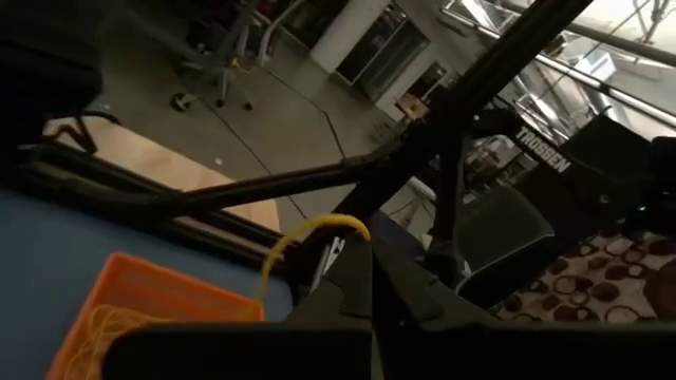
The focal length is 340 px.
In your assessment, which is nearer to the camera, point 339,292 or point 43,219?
point 339,292

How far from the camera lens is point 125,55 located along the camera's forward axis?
230.9 cm

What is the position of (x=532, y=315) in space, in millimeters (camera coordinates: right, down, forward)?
(1106, 701, 1946)

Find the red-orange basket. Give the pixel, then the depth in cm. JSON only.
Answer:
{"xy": [158, 306], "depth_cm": 31.0}

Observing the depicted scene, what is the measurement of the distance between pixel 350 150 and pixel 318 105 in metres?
0.847

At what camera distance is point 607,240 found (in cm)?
185.4

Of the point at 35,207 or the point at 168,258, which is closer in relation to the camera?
the point at 35,207

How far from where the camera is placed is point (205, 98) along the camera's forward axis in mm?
2694

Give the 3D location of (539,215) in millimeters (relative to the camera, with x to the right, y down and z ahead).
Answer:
(883, 101, 1506)

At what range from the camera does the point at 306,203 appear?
8.259 feet

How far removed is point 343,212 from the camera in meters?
0.459

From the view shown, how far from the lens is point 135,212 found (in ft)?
1.230

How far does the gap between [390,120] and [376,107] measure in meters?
0.330

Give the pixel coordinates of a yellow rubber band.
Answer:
(338,221)

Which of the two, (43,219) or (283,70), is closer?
(43,219)

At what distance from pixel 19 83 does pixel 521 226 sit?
1643 millimetres

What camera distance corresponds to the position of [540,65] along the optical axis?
463.3 cm

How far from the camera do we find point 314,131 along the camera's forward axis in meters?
3.927
